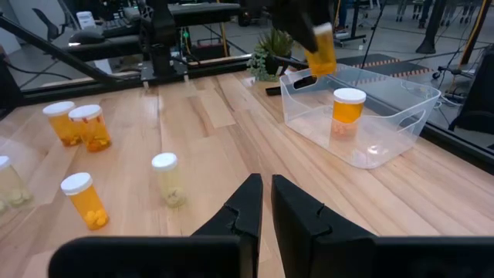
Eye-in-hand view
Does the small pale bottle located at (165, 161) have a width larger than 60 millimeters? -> no
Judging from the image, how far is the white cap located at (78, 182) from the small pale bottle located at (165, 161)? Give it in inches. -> 3.4
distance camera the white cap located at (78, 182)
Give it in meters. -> 0.250
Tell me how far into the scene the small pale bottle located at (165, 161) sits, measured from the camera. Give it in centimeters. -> 27.5
